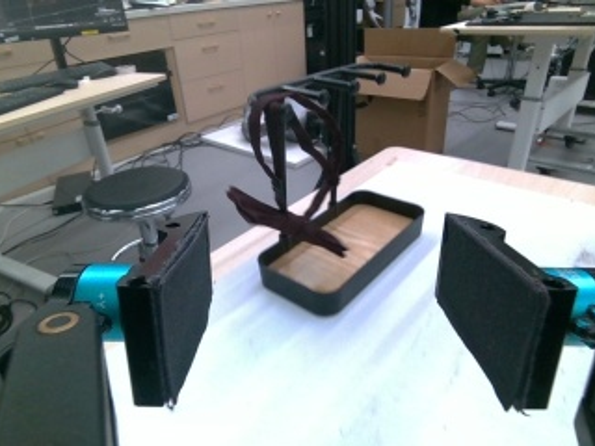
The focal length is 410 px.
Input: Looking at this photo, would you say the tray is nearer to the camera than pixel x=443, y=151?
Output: Yes
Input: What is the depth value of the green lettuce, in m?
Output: Can't see any green lettuce
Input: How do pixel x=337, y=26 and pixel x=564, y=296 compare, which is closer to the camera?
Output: pixel x=564, y=296
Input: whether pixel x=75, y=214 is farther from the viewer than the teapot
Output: Not in frame
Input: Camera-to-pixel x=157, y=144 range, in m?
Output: 2.63
